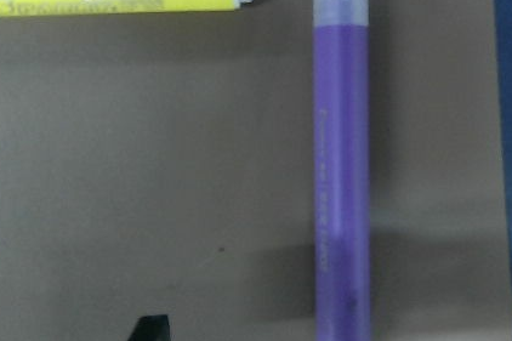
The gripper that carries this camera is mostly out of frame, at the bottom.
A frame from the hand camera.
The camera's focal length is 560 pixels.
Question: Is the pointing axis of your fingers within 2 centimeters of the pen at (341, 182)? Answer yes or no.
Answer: no

